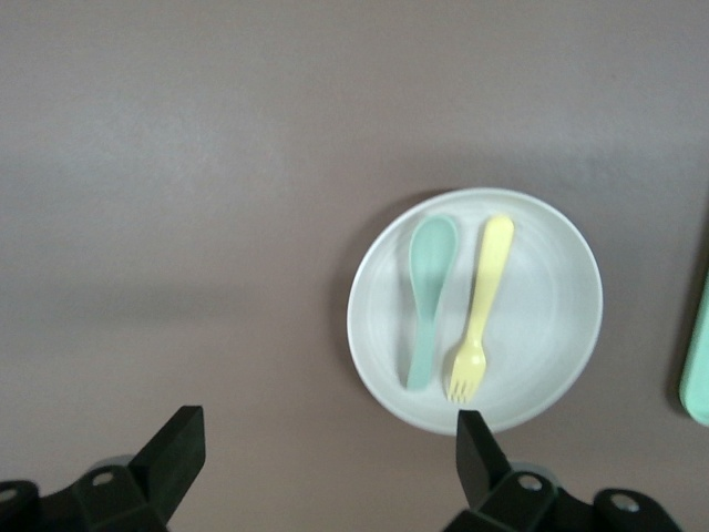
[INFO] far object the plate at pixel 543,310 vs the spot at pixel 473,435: the plate at pixel 543,310
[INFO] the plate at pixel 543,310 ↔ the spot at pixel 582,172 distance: 115mm
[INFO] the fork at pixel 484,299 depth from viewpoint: 346mm
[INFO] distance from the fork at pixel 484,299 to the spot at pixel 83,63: 342mm
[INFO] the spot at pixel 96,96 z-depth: 302mm
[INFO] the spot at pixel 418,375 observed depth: 359mm
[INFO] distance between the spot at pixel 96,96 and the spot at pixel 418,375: 321mm
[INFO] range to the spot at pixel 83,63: 297mm
